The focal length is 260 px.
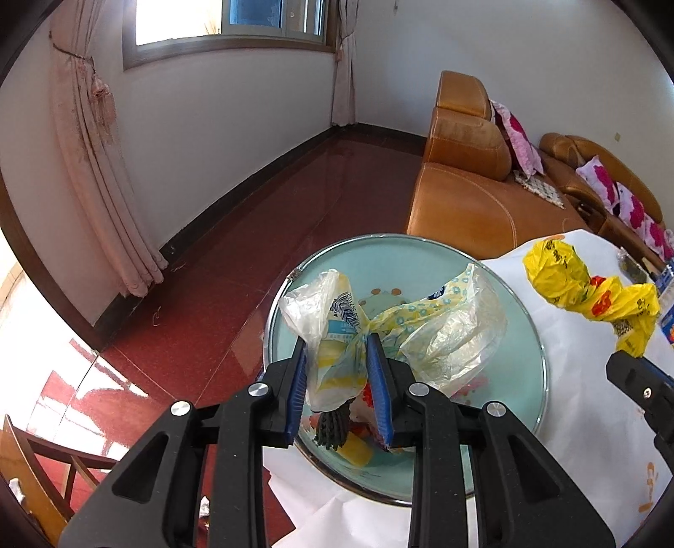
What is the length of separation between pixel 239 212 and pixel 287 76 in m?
0.93

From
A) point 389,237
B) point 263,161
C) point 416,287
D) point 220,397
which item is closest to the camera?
point 389,237

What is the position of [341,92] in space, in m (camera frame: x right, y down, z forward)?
(0.031, -1.620, 1.869)

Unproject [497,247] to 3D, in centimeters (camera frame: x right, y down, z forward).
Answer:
(49.1, -9.1, 68.9)

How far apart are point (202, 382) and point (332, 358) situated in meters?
0.76

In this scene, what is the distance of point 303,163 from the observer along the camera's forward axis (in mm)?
1791

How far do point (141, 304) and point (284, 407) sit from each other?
3.511 ft

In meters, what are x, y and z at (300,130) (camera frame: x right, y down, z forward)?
(-0.271, -1.067, 1.662)

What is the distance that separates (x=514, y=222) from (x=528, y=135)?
1975mm

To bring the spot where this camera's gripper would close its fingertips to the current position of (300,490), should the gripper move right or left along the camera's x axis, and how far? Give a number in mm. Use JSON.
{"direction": "left", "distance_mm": 53}

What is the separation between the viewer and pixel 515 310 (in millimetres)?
190

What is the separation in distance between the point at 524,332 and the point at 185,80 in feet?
3.95

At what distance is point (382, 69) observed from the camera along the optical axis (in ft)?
5.85

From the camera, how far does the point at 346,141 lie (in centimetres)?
226.2

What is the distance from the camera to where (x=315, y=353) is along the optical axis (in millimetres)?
108

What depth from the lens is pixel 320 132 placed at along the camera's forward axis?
1.98 metres

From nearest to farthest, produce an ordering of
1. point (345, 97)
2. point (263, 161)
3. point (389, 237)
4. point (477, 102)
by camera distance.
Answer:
point (389, 237), point (477, 102), point (263, 161), point (345, 97)

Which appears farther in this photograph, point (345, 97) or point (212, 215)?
point (345, 97)

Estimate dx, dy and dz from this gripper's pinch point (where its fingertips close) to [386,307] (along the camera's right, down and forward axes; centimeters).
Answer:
(5.7, 0.0, 16.7)

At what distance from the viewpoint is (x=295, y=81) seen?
1.35 m

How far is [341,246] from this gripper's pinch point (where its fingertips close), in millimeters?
106

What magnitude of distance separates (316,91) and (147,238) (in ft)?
5.53

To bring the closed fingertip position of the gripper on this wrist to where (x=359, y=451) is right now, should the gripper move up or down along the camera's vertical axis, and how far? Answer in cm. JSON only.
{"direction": "down", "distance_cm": 16.9}

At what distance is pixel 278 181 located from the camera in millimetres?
1566

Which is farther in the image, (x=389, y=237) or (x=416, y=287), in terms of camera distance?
(x=416, y=287)

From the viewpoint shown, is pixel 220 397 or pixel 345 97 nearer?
pixel 220 397

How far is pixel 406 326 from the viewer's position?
0.13 m
